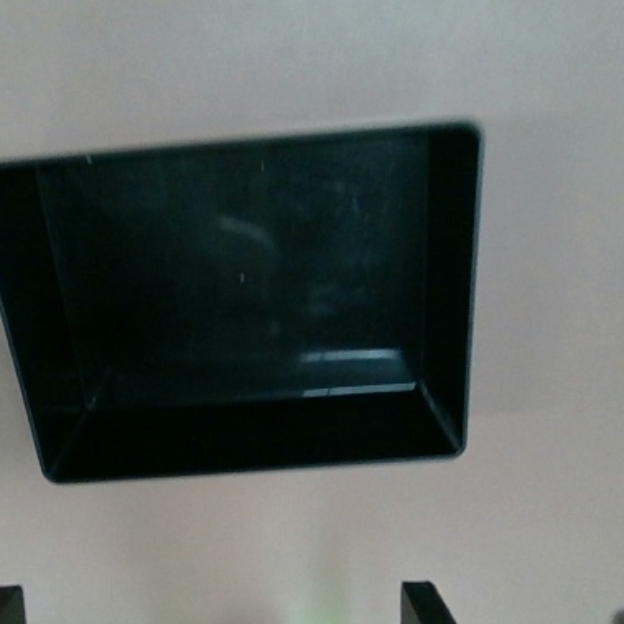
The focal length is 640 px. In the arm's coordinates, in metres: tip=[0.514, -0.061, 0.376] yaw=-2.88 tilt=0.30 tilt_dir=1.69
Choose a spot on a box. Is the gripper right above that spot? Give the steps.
Box: at (237, 433)
Where the gripper would land: (257, 245)
Offset right in the image ≈ -0.016 m
Offset up in the image ≈ -0.145 m
Image right, in the arm's axes = (cos(yaw), sin(yaw)) = (cos(-2.88), sin(-2.88)) = (-0.966, -0.259)
Image up, in the arm's axes = (-sin(yaw), cos(yaw)) = (0.259, -0.966)
Move = offset right · image right + offset up · image up = -0.016 · (-0.966, -0.259) + (-0.145) · (0.259, -0.966) = (-0.022, 0.144) m
New position = tip + move = (0.514, -0.061) + (-0.022, 0.144) = (0.492, 0.083) m
Distance to move = √((-0.022)² + 0.144²) = 0.146 m
Lined up (within 0.02 m)? 0.146 ≥ 0.02, so no
